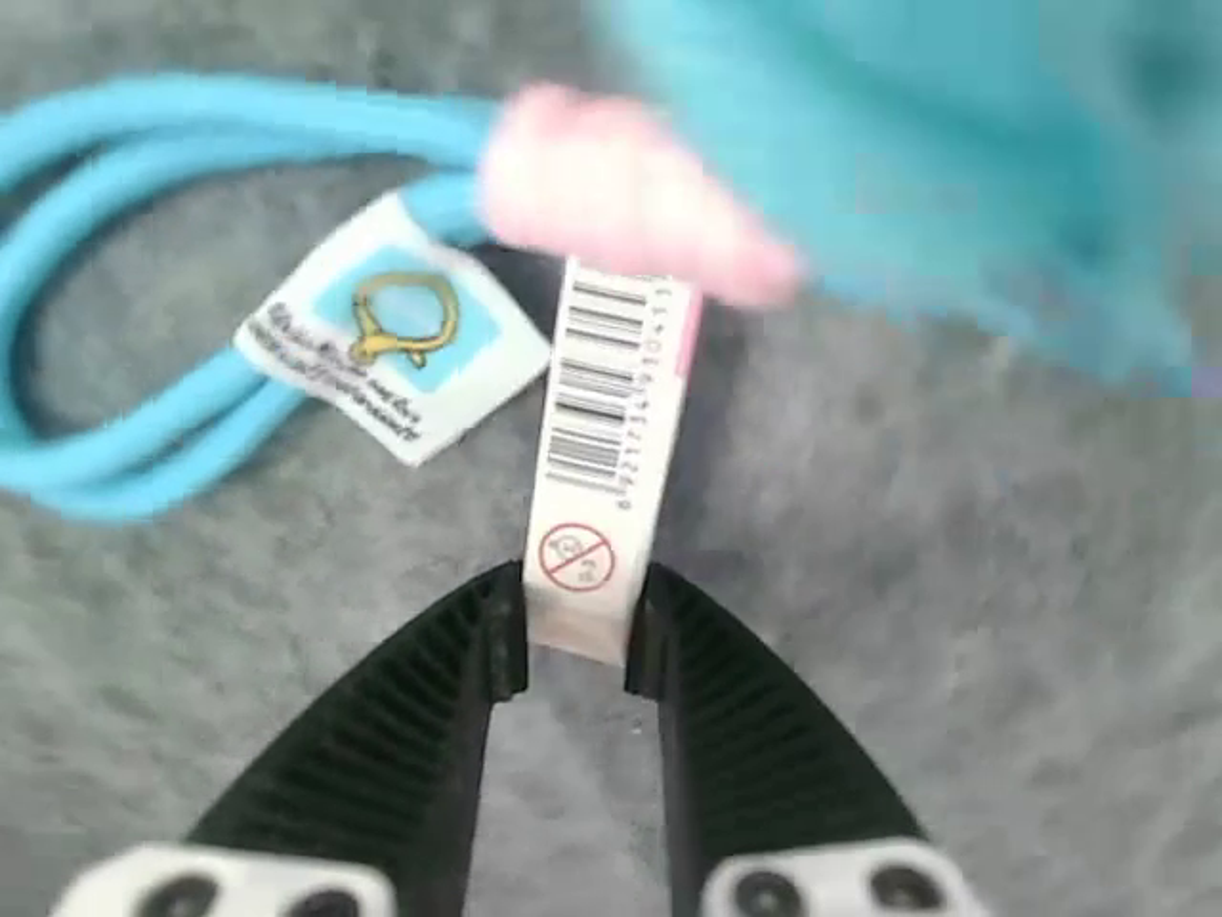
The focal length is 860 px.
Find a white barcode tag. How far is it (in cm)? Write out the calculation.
Position in the image: (606, 440)
Edges: (538, 452), (666, 476)
Size in pixels = sqrt((666 - 538)**2 + (476 - 452)**2) = 130 px
True size ~ 1.7 cm
Distance from the camera = focal length * true size / size in pixels = 860 * 1.7 / 130 = 11.2 cm
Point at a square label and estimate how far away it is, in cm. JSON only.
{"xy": [382, 335], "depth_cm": 10.6}
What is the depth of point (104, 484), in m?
0.118
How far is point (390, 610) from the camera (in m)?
0.132
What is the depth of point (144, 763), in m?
0.143
